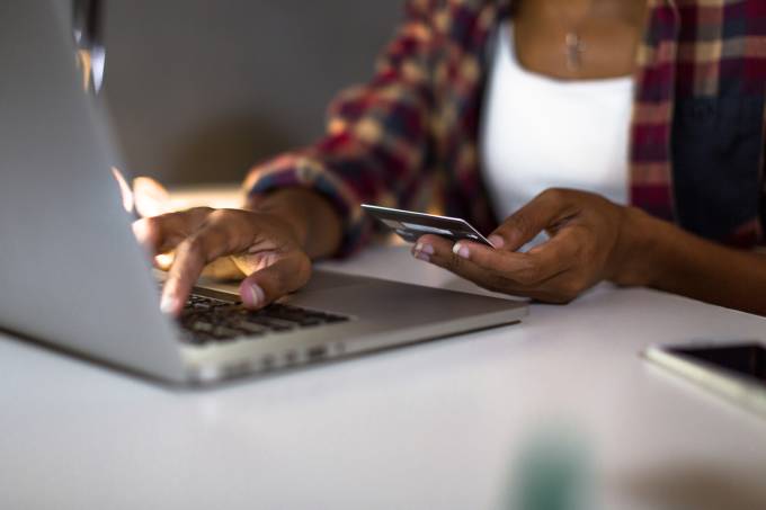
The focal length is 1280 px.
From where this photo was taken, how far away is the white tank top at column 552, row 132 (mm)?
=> In this image, the depth of the white tank top at column 552, row 132 is roughly 1070 mm.
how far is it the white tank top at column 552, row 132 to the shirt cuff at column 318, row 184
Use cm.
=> The white tank top at column 552, row 132 and the shirt cuff at column 318, row 184 are 21 cm apart.
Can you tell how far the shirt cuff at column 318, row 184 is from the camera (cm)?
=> Looking through the camera, the shirt cuff at column 318, row 184 is about 101 cm away.
